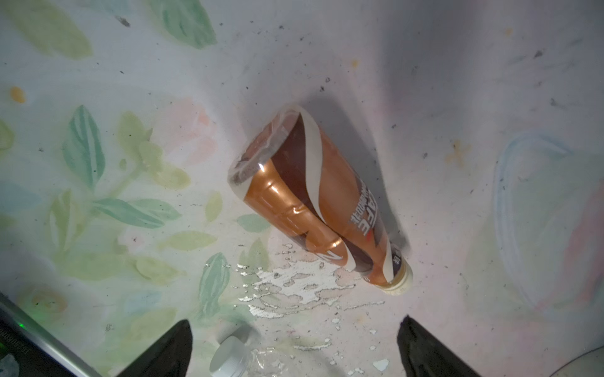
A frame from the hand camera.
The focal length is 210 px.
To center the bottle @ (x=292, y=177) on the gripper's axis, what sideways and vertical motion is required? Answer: Left 0.1cm, up 5.2cm.
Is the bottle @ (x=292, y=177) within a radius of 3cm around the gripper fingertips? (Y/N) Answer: N.
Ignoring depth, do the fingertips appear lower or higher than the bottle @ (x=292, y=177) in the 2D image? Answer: Lower.
